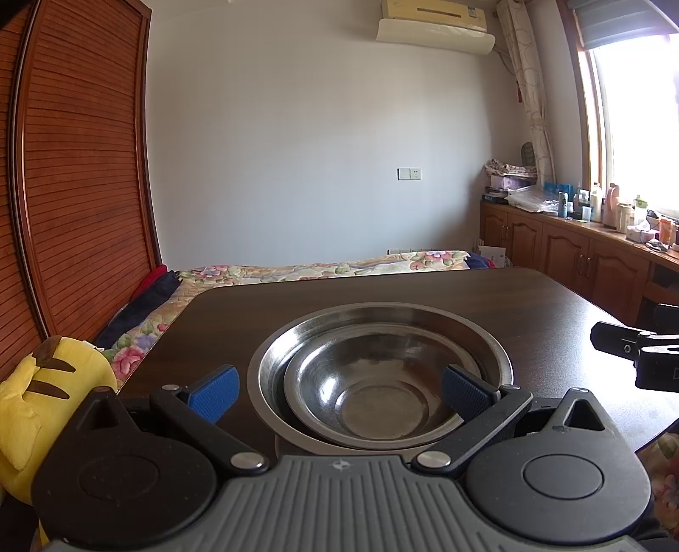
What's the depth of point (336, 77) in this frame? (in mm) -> 1811
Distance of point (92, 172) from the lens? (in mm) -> 726
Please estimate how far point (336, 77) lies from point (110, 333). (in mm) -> 2049
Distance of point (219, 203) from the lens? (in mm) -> 2054
